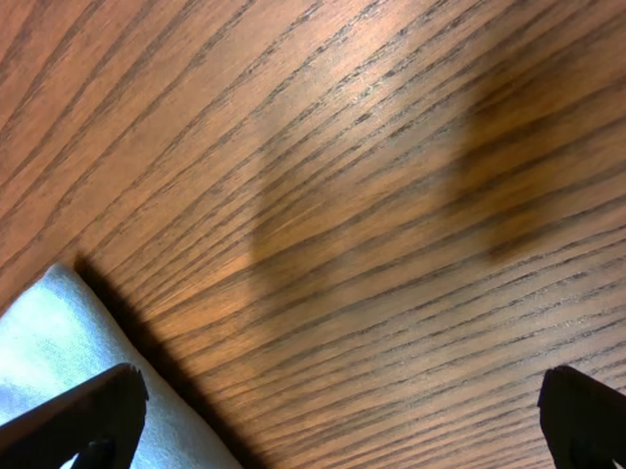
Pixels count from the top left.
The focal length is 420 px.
What is the remaining forward travel for the fingers to reach the cloth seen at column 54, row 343 (m)? Just the number. 0.046
L/R offset to the cloth from the tips (m)? left: 0.102
